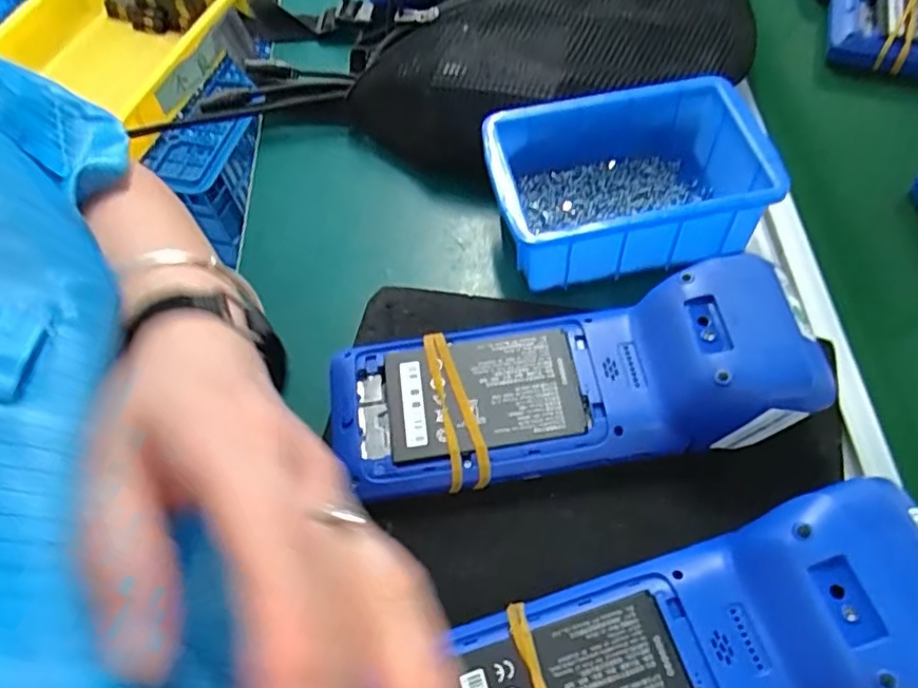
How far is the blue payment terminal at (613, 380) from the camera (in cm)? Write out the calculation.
Edges: (335, 453), (809, 337)
Actual size ~ 23.0 cm
Size in pixels = sqrt((809 - 335)**2 + (453 - 337)**2) = 488 px
Focal length ~ 640 px
Depth = focal length * actual size / size in pixels = 640 * 23.0 / 488 = 30.2 cm
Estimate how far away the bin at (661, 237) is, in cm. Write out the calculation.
Edges: (498, 210), (782, 161)
Actual size ~ 16.3 cm
Size in pixels = sqrt((782 - 498)**2 + (210 - 161)**2) = 288 px
Depth = focal length * actual size / size in pixels = 640 * 16.3 / 288 = 36.2 cm
